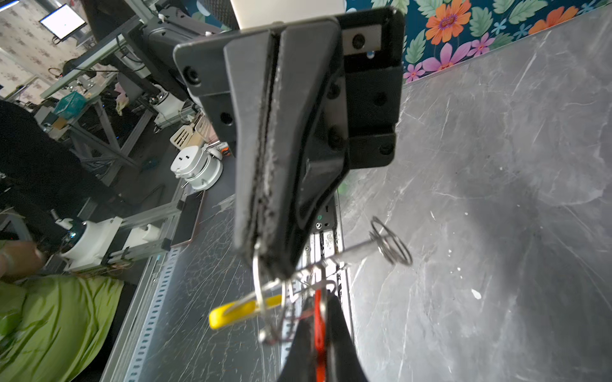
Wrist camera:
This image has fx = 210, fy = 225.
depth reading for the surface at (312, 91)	0.068m
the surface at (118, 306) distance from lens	0.717m
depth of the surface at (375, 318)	0.343m
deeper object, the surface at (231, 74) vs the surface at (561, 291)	the surface at (561, 291)
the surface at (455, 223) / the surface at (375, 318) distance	0.199m
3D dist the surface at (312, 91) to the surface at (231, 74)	0.031m
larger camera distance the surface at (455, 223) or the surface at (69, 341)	the surface at (69, 341)
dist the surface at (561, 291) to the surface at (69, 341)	1.112m
